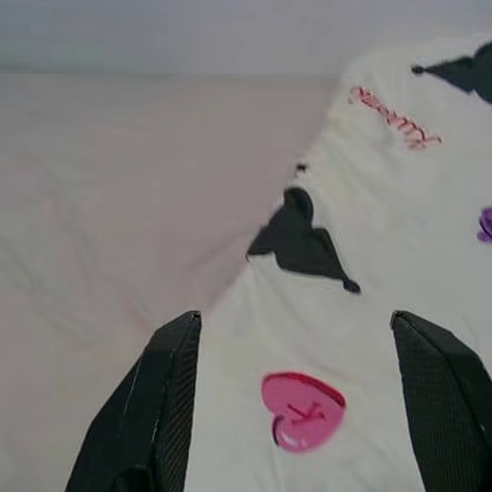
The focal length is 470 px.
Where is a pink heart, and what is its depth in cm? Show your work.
Pixel: (302, 411)
Edges: (303, 375), (303, 452)
Apparent size = 452 - 375 = 77 px
Physical size ~ 6.1 cm
Depth = focal length * physical size / apparent size = 470 * 6.1 / 77 = 37.2 cm
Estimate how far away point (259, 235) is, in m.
0.506
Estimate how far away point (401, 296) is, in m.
0.428
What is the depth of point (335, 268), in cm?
45.8
